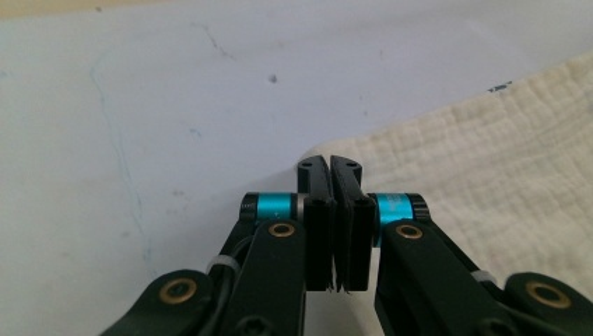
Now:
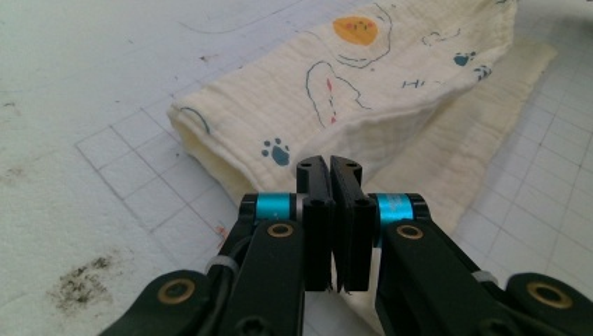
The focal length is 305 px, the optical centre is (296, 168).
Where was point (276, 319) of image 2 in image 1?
on the gripper
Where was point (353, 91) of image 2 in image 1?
out of view
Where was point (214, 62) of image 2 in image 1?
hidden
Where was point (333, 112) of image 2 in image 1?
out of view
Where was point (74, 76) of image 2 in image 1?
hidden
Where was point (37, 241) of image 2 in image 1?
out of view
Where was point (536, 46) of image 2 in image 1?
out of view
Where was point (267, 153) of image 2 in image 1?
out of view
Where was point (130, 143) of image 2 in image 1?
out of view
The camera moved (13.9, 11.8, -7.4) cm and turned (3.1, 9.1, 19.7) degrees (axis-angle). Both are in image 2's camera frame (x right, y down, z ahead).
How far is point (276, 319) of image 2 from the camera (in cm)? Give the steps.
Same point in image 1: it moves with the camera, so can't triangulate
Depth ≈ 4.8 cm
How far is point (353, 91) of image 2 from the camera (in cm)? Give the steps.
Same point in image 1: out of view, so can't triangulate
Depth ≈ 19.9 cm
